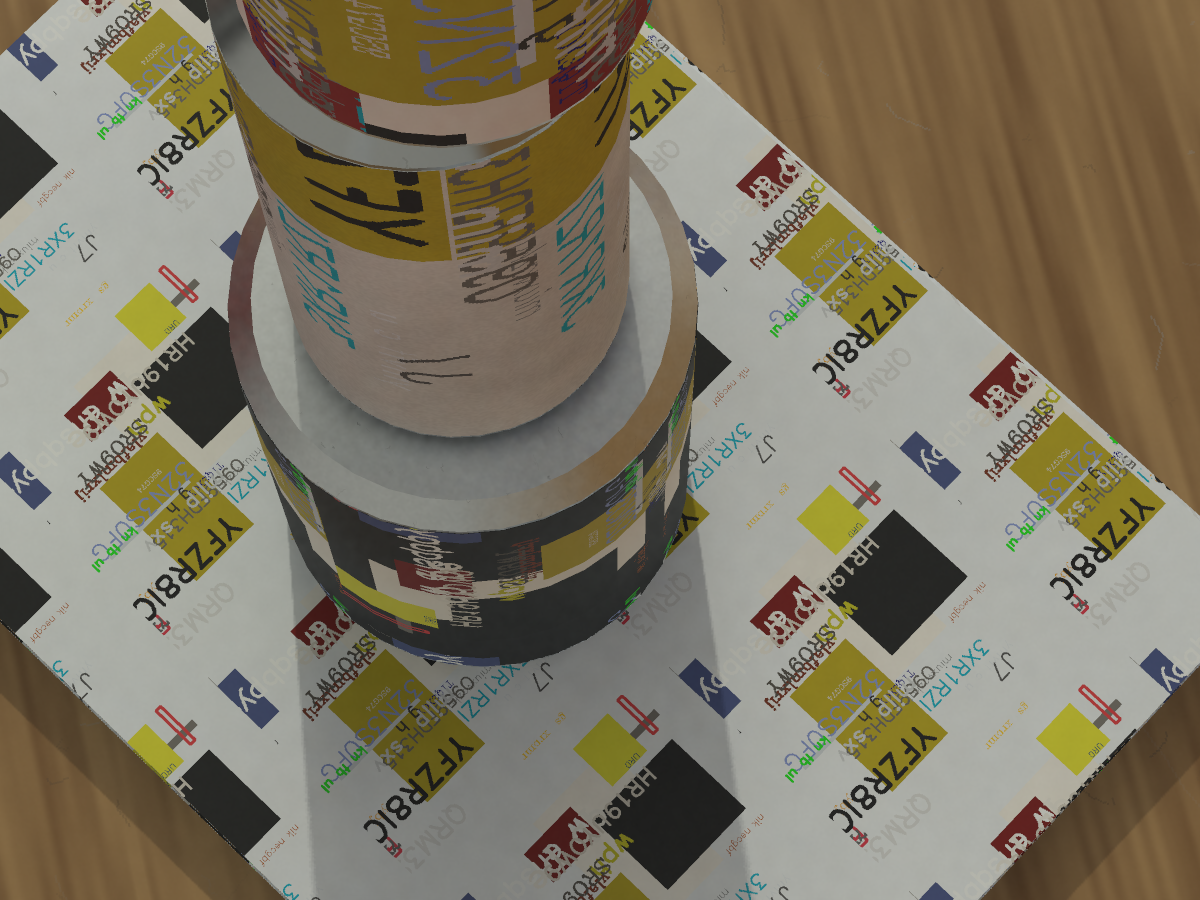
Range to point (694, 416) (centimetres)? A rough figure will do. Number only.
72

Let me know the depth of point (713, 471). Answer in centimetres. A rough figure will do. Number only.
72

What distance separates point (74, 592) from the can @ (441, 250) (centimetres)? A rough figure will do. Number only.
22

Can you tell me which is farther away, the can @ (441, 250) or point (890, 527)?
point (890, 527)

